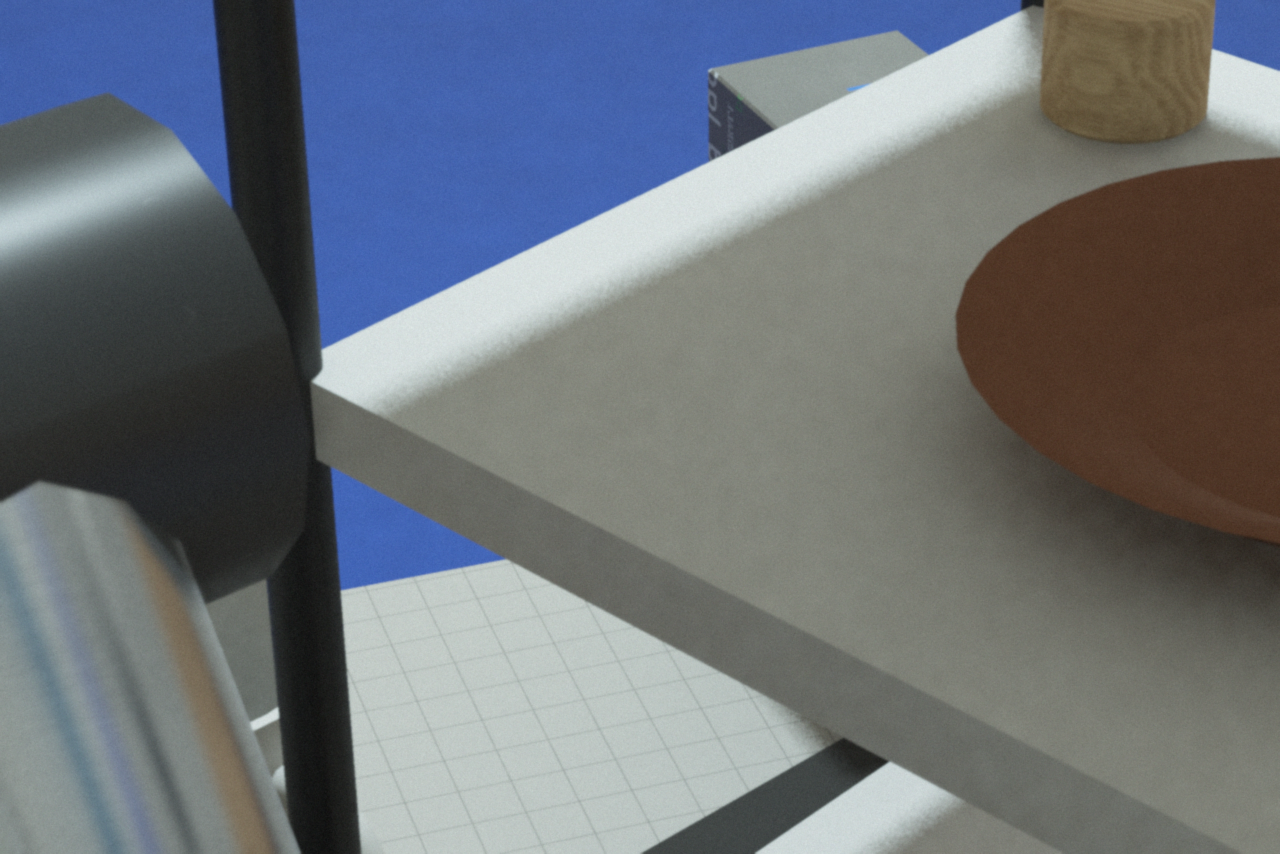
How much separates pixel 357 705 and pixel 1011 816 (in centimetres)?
39.7

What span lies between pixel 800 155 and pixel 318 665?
15.3cm

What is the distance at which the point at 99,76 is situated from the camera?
296.1cm

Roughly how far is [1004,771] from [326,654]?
0.18 m

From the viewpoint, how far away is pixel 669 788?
874 millimetres

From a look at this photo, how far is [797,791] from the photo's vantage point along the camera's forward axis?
0.87 meters

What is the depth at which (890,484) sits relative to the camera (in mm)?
595

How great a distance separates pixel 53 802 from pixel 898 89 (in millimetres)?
388

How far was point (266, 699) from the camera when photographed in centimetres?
81.3

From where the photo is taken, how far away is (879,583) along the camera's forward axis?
1.862 feet

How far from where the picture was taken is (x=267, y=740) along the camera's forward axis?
742mm

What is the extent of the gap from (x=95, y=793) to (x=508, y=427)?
0.752 feet

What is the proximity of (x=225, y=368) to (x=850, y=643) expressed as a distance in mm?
163

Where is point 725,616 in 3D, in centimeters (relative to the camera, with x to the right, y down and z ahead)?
(1.5, 3.3, 56.9)

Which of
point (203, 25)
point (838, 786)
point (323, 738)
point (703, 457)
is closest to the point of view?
point (703, 457)

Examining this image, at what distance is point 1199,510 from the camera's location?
55.3 cm

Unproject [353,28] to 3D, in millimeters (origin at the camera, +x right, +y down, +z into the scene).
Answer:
(-263, -366, 3041)

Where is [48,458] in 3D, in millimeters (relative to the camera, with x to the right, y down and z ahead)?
(-73, 4, 409)

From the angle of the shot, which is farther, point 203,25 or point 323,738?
point 203,25

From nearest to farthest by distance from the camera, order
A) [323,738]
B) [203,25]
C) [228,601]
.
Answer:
[323,738] < [228,601] < [203,25]

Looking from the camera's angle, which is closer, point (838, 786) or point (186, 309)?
point (186, 309)

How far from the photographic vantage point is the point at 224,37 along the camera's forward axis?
1.952 feet
